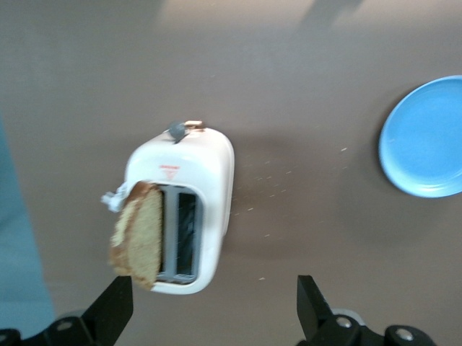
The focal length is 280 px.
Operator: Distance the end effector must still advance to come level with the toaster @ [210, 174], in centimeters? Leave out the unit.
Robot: 18.6
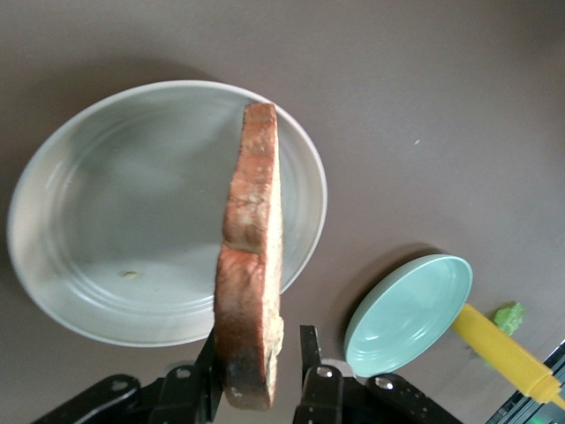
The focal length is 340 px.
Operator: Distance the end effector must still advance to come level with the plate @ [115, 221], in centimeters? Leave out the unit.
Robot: 6.3
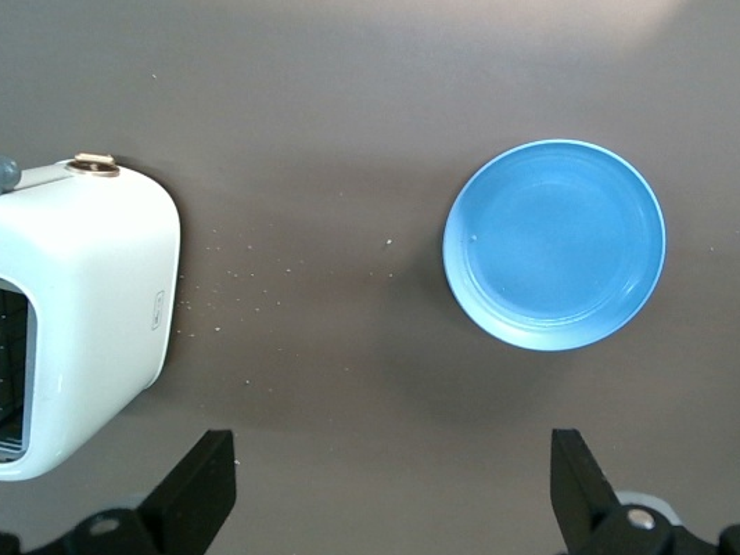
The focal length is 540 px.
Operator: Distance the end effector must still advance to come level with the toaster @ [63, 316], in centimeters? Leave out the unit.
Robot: 20.2
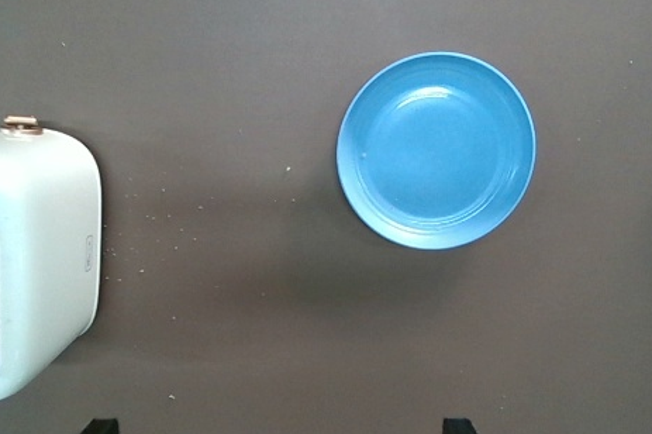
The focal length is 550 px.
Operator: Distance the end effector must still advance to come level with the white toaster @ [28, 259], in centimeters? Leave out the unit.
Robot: 28.0
